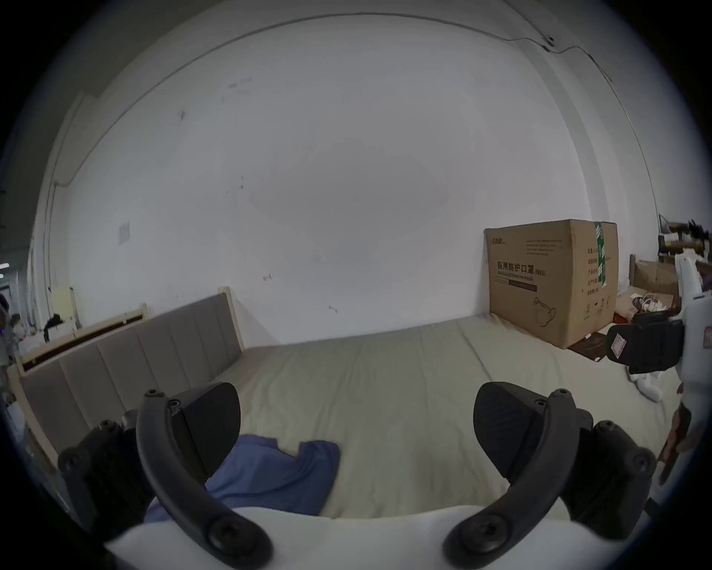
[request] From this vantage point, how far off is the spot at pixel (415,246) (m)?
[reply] approx. 1.057 m
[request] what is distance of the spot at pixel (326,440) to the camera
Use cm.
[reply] approx. 42.4 cm
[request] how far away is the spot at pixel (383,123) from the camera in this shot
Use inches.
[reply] approx. 37.1 in
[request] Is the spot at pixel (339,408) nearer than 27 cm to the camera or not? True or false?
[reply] false
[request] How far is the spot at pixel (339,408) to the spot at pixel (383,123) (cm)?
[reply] approx. 133.4 cm
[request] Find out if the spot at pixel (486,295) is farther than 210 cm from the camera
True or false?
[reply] false
